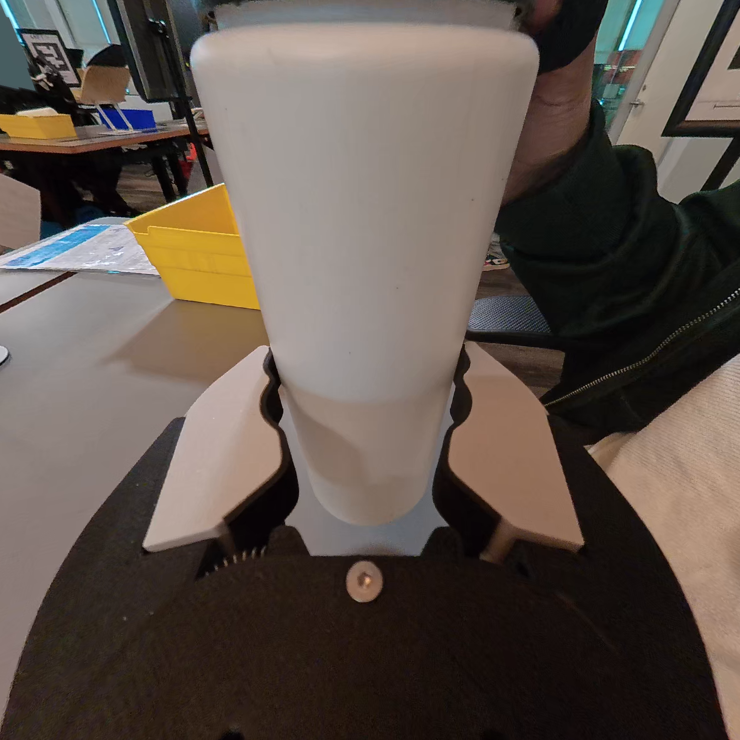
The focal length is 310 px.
The z-distance from the camera to the point at (483, 183) is 6.7 cm.
From the lens, the point at (277, 327) is about 9.3 cm away.
Seen from the camera, the point at (536, 517) lies at a depth of 6.3 cm.
Measured from the camera, the point at (439, 391) is 11.1 cm away.
The camera is separated from the white bottle at pixel (360, 224) by 6.5 cm.
The point at (175, 362) has a depth from the camera of 33.2 cm.
